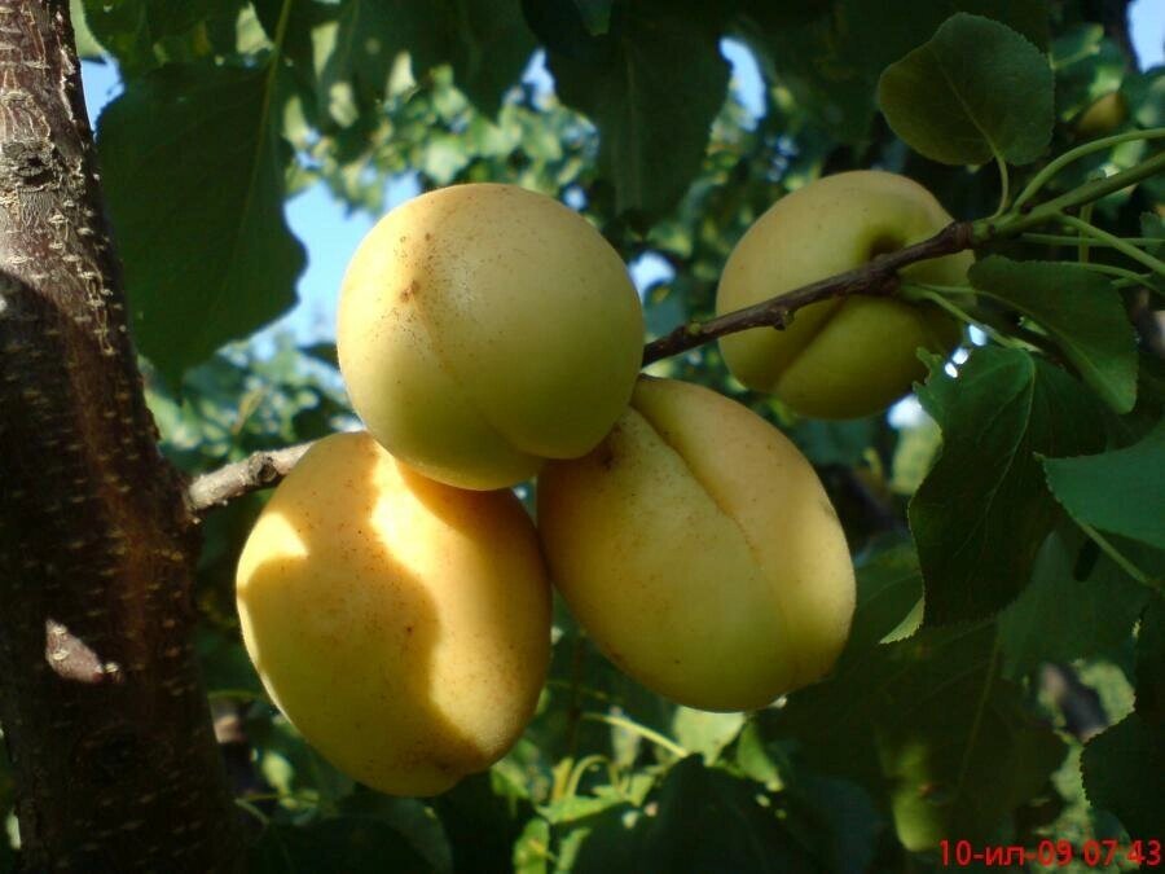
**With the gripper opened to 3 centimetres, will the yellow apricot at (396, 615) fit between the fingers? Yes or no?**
no

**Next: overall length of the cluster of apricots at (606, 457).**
11.8 centimetres

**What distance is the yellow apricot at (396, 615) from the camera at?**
25.0 centimetres

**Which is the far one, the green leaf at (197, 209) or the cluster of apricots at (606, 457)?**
the green leaf

